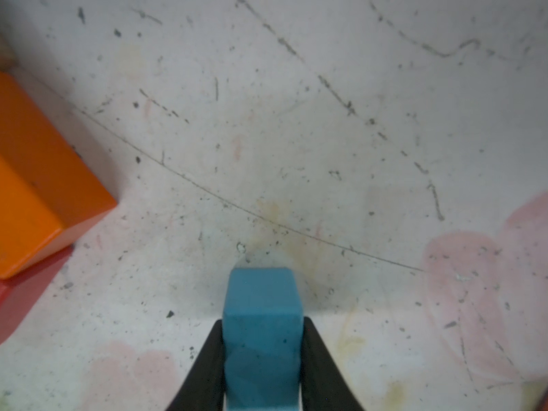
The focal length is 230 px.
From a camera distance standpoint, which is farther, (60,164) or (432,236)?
(432,236)

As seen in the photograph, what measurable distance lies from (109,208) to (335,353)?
125 mm

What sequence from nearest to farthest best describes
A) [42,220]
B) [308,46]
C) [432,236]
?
[42,220]
[308,46]
[432,236]

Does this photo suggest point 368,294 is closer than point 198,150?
No

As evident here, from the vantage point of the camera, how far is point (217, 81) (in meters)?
0.088

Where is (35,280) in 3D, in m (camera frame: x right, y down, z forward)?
(-0.091, 0.027, 0.082)

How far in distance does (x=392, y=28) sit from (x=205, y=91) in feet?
0.248

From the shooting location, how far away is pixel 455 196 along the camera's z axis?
109 mm

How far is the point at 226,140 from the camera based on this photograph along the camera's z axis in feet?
0.307

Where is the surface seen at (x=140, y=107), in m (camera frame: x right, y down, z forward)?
(-0.053, -0.036, 0.087)

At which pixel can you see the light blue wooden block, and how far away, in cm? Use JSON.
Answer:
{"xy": [262, 320], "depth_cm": 7.9}

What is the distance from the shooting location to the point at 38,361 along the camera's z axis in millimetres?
108

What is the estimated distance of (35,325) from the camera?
0.339 feet

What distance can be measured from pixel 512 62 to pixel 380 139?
0.189 ft

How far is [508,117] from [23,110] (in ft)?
0.621

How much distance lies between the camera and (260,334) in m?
0.080

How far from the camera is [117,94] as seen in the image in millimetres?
85

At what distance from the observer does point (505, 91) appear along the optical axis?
0.329 feet
